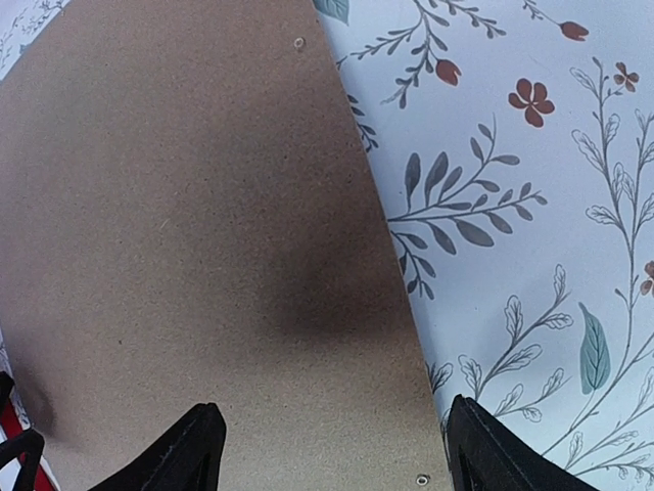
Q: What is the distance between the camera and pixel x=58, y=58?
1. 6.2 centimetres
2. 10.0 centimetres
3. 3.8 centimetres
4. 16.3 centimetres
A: 4
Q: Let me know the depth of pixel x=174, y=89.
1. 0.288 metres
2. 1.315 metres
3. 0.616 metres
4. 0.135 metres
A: 4
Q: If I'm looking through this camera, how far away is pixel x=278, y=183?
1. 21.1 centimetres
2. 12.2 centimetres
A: 2
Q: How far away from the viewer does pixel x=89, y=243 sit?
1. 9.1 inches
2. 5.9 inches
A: 2
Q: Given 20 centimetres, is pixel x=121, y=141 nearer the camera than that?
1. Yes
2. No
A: 1
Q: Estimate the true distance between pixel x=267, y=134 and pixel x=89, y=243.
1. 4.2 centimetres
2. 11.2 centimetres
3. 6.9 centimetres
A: 2
